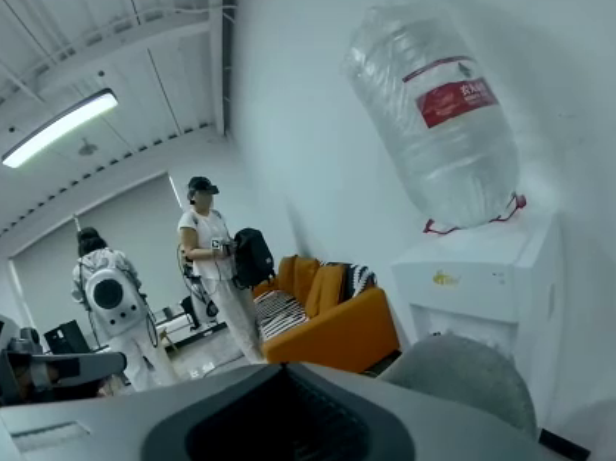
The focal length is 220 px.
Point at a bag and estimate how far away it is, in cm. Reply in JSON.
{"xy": [252, 254], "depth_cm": 156.5}
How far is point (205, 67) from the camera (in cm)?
182.5
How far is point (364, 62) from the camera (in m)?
0.355
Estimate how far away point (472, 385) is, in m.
0.208
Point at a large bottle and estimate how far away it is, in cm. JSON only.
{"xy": [426, 94], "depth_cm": 29.0}
